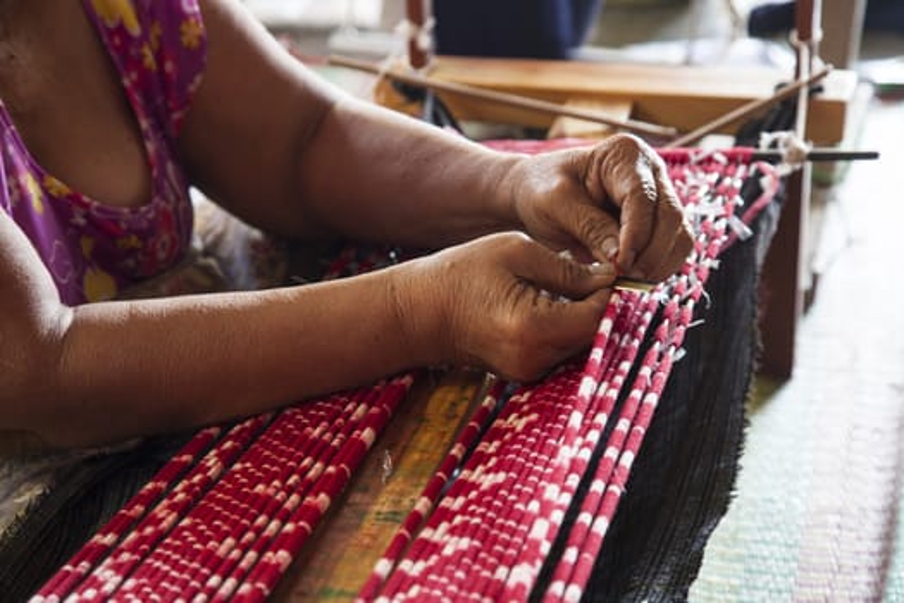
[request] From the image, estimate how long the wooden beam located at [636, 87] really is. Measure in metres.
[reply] approximately 0.50 m
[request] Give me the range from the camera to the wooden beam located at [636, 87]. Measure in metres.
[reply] approximately 1.76 m
